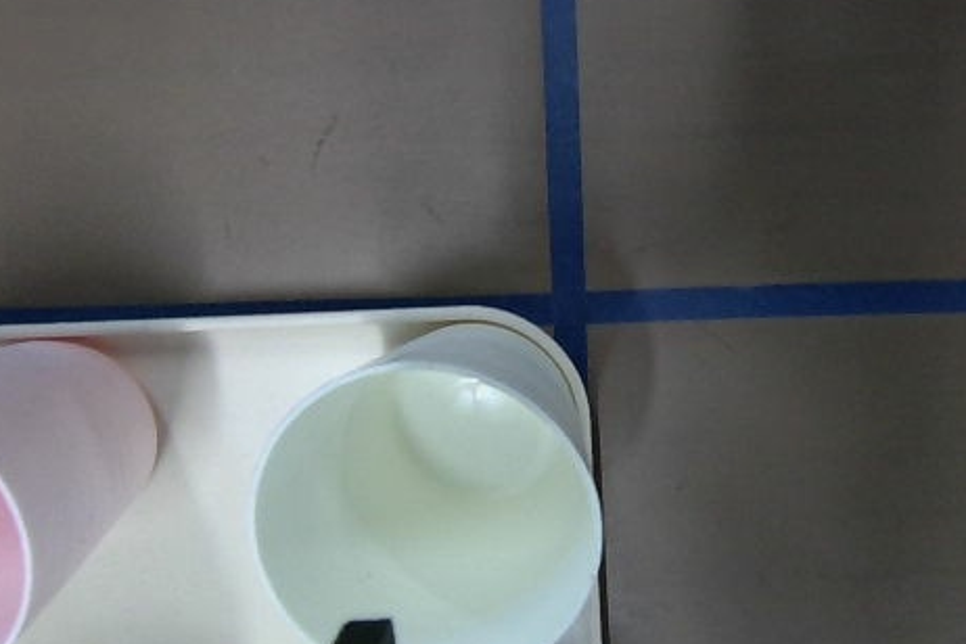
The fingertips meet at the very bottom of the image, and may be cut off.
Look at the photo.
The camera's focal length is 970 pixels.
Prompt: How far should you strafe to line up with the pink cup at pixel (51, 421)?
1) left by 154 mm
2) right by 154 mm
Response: 1) left by 154 mm

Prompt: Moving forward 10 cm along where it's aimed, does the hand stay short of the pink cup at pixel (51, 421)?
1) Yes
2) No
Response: 2) No

